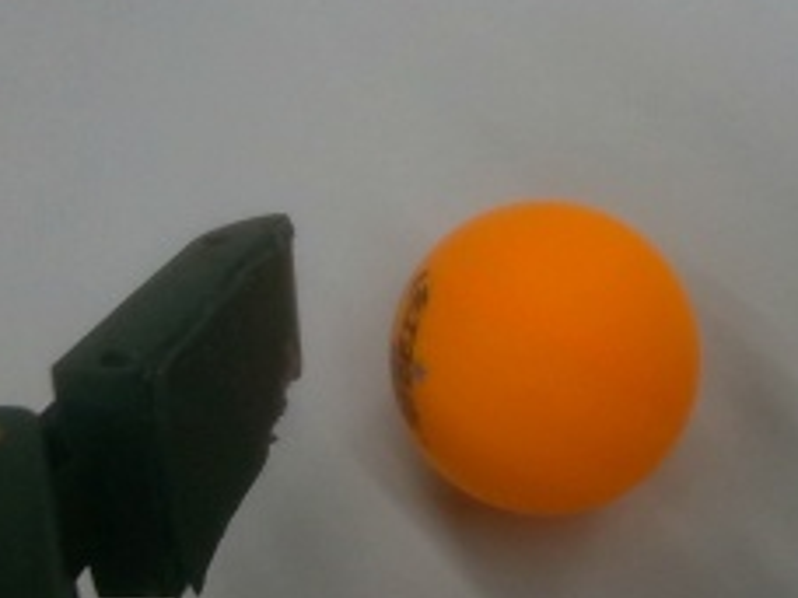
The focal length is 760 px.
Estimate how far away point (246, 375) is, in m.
0.076
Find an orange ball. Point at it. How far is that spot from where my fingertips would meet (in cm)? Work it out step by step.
Where the fingertips would meet: at (566, 250), depth ~ 11.2 cm
Orange ball: at (547, 354), depth ~ 8.6 cm
Forward = object depth - fingertip depth = 8.6 - 11.2 = -2.6 cm
Right of the fingertips ~ -0.4 cm
Down from the fingertips ~ 1.0 cm
Distance = sqrt(forward**2 + right**2 + down**2) = sqrt((-2.6)**2 + (-0.4)**2 + 1.0**2) = 2.8 cm
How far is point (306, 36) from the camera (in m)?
0.164
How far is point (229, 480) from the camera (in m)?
0.072
